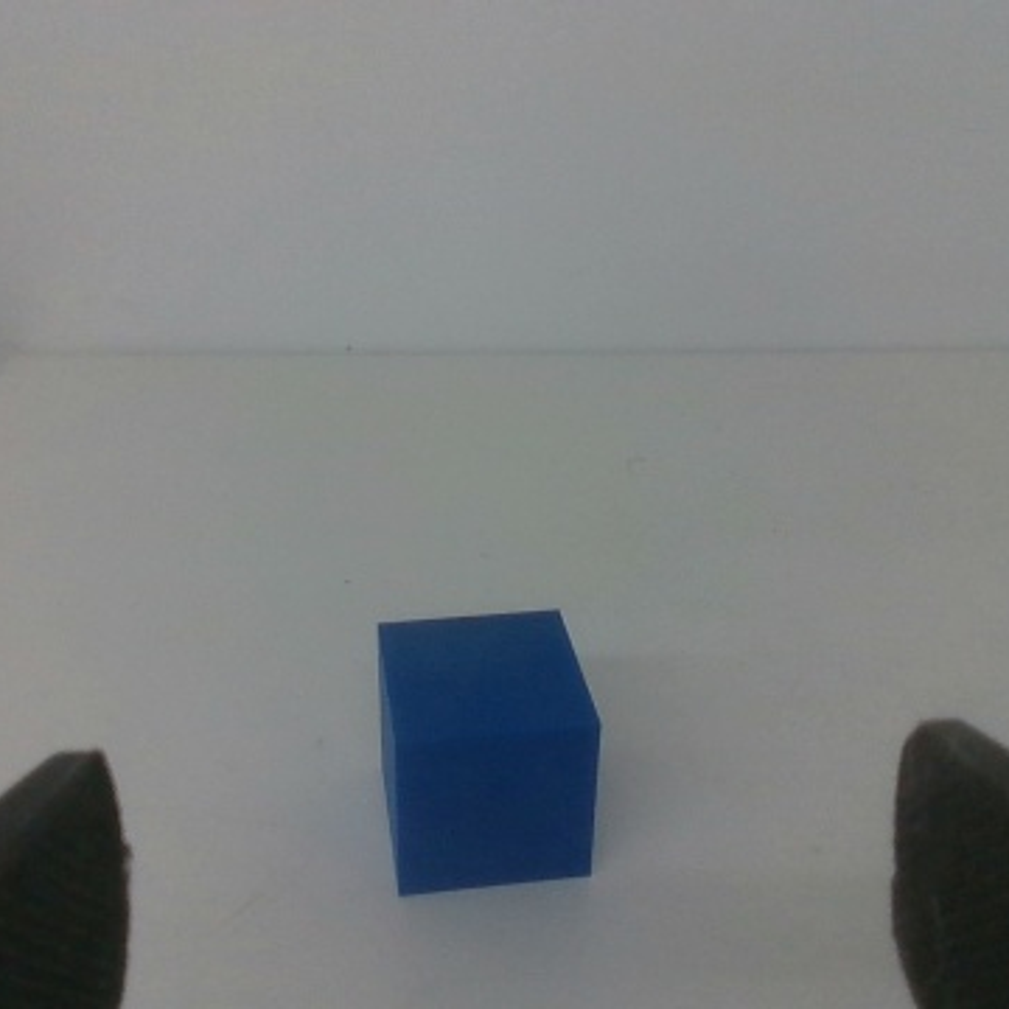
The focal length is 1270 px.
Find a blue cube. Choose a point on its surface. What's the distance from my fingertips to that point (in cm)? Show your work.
Where the fingertips would meet: pixel (520, 835), depth ≈ 11.9 cm
Blue cube: pixel (486, 749), depth ≈ 30.7 cm
Ahead = object depth - fingertip depth = 30.7 - 11.9 = 18.8 cm
Right of the fingertips ≈ -0.2 cm
Down from the fingertips ≈ 2.8 cm
Total distance = √(ahead² + right² + down²) = √(18.8² + (-0.2)² + 2.8²) = 19.0 cm
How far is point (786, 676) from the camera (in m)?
0.41
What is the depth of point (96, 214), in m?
0.60
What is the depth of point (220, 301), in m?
0.63
